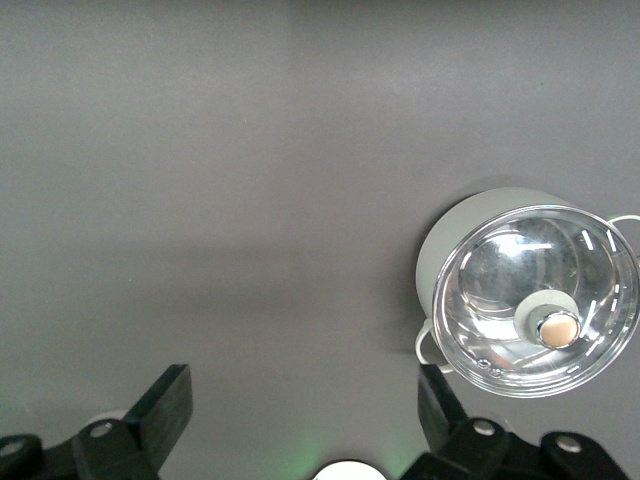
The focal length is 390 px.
Not the pixel distance, the real one: how far is the surface at <14, 190> from the surface at <245, 196>? Reply in plain English. Roughly 364 mm in a straight line.
Not the pixel distance, the real one: how far is the surface at <487, 17> from the surface at <255, 286>? Reply in plain English. Roughly 493 mm in a straight line.
Not the pixel distance, the real one: how far is the surface at <116, 256> from the surface at <422, 19>? Reply in plain English. Roughly 565 mm in a straight line.
Which object has the greater depth, the surface at <116, 256> or the surface at <422, 19>? Reply in plain English. Farther: the surface at <116, 256>
Which one is closer up, the surface at <155, 458> or the surface at <245, 196>? Reply in plain English. It's the surface at <155, 458>.
Quick sanity check: the surface at <487, 17> more than 700 mm out from the camera? Write 1 for yes and 0 for no. 0
